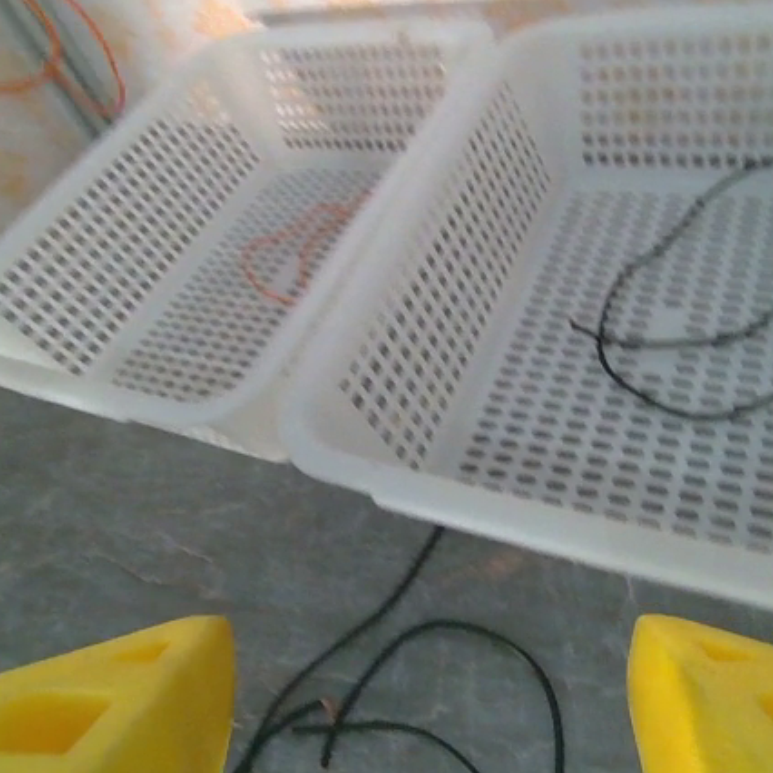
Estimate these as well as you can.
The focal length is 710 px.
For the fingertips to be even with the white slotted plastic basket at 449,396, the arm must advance 10.9 in.
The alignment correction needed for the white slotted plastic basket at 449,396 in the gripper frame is 0.4 in right and 4.1 in down.
